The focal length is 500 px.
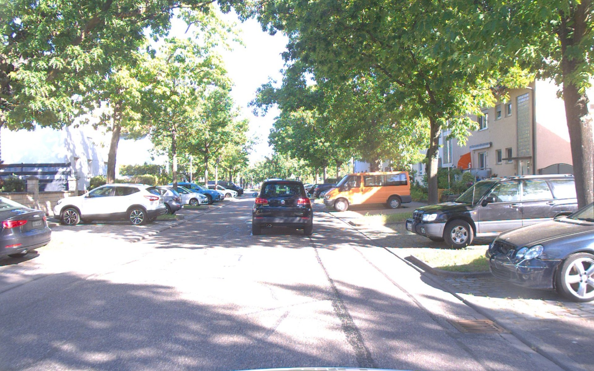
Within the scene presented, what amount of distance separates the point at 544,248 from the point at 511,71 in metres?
6.68

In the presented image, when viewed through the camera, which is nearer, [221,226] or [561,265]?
[561,265]

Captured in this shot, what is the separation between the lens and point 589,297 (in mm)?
6376

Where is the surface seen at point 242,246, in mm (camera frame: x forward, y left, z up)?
(11940, 1421, -1455)

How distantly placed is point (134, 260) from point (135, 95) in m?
13.3

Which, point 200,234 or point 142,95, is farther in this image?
point 142,95

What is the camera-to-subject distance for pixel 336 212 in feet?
83.1

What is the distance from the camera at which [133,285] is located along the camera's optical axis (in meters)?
7.69

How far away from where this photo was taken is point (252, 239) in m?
13.5

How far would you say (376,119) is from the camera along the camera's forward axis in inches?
1157

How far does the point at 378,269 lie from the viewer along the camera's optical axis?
8.94 m

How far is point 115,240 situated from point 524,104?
2441 cm

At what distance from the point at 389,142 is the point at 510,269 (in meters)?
21.6

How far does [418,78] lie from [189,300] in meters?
14.0

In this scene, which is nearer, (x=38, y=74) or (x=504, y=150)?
(x=38, y=74)

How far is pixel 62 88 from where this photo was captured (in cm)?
1345

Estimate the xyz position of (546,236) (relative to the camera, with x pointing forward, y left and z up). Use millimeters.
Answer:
(6781, -3320, -698)

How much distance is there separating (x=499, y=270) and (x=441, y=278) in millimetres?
1029

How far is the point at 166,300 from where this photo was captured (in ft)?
21.7

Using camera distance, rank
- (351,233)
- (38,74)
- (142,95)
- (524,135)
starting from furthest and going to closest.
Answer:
(524,135) → (142,95) → (351,233) → (38,74)

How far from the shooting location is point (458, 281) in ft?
25.9

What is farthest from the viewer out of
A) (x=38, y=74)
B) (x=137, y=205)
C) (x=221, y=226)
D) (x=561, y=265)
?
(x=137, y=205)

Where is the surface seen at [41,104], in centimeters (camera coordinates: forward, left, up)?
(1183, 617, 177)
